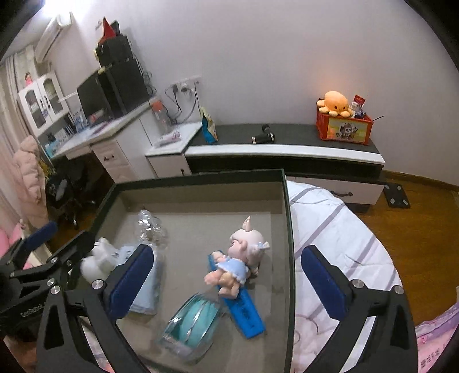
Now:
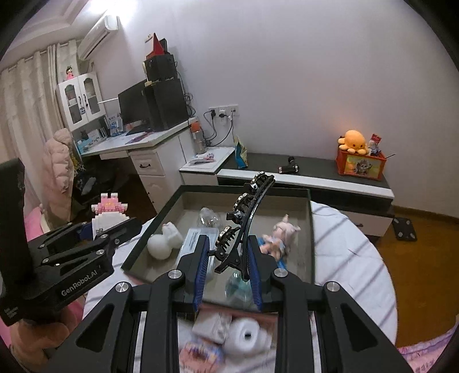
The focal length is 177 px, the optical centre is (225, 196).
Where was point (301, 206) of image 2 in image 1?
[276, 193]
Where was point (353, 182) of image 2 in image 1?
[338, 147]
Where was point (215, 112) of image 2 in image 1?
[177, 87]
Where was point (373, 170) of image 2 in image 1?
[359, 134]
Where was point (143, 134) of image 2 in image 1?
[103, 124]
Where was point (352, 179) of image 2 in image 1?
[337, 144]
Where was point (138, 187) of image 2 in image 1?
[112, 179]
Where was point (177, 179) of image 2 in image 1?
[144, 165]
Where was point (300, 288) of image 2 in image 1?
on the gripper
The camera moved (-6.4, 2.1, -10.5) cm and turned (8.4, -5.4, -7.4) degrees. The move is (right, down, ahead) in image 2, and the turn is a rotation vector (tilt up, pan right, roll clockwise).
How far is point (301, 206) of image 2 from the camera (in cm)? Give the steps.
In image 1: (276, 193)
Lens distortion: too large to triangulate
Depth ≈ 32.6 cm
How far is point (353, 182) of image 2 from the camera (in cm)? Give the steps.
In image 1: (338, 147)
Lens distortion: too large to triangulate
Depth ≈ 86.2 cm
